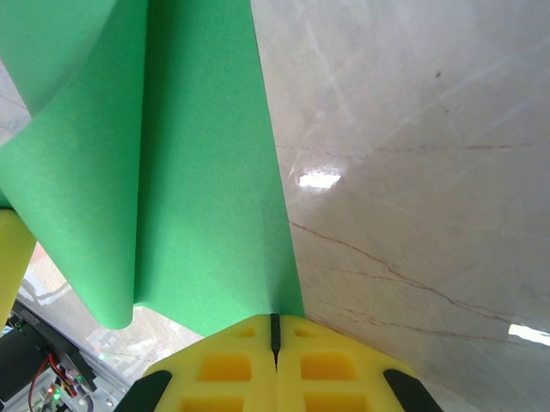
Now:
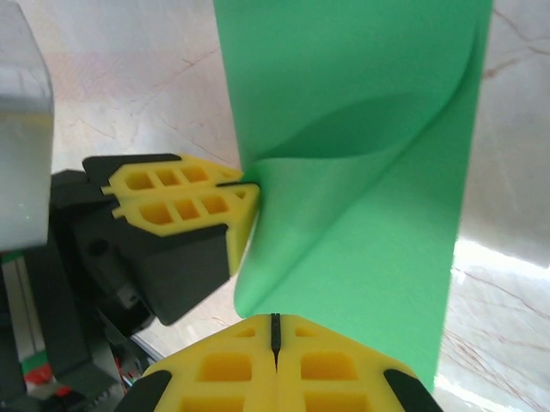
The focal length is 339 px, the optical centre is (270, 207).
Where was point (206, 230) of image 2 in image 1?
out of view
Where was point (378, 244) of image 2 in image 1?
[203, 200]
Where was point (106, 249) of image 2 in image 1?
out of view
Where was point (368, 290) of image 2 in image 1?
[214, 265]
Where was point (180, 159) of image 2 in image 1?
out of view
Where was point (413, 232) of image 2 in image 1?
[233, 175]
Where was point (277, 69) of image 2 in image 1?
out of view
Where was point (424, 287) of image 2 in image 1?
[268, 256]
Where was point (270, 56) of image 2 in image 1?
out of view
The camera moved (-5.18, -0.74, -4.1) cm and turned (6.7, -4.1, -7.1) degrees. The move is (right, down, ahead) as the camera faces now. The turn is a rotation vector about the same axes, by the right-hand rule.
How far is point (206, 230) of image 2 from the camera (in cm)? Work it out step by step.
In image 1: out of view, so can't triangulate
Depth: about 12.1 cm
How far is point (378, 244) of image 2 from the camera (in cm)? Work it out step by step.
In image 1: (203, 200)
Lens distortion: small
Without the rotation = (203, 200) rotated by (-6.7, 4.1, 7.1) degrees = (227, 233)
Shift in x = 227 - 378 = -151 px
Pixels from centre = 227 - 270 = -43 px
Depth = (focal length * move right - pixels from centre * move ahead) / shift = (339 * (-5.18) - (-43) * (-4.1)) / (-151) = (-1756.02 - 176.3) / (-151) = -1932.32 / (-151) = 12.8 cm
